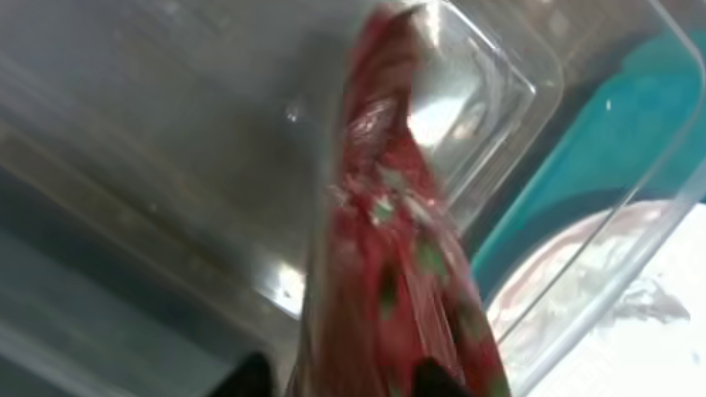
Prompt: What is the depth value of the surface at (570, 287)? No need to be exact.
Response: ~10 inches

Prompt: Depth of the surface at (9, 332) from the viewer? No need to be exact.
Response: ~8 inches

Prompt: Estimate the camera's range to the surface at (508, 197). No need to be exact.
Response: ~9 inches

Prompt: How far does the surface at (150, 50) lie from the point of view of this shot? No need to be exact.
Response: ~8 inches

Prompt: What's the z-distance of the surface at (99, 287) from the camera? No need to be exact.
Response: ~8 inches

